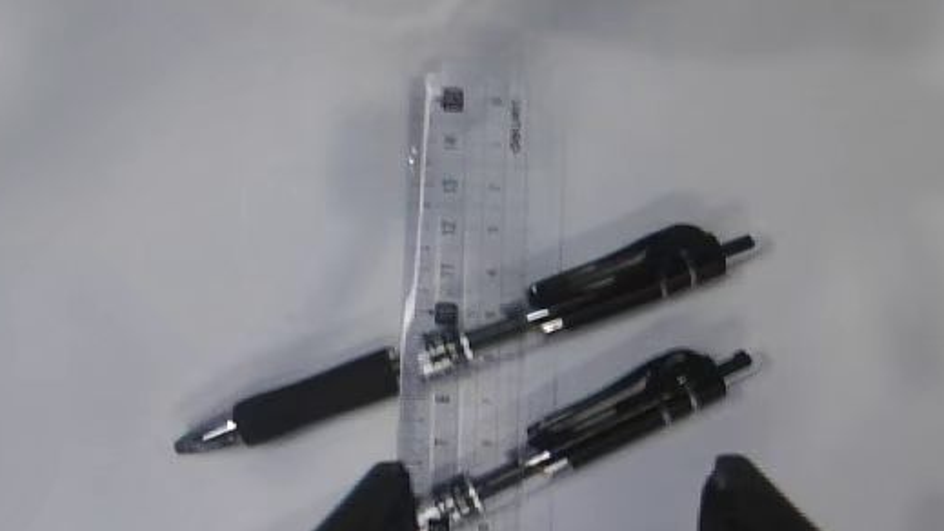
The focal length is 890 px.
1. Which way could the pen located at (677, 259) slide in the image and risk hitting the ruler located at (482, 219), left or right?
Left.
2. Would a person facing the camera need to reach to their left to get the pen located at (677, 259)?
Yes.
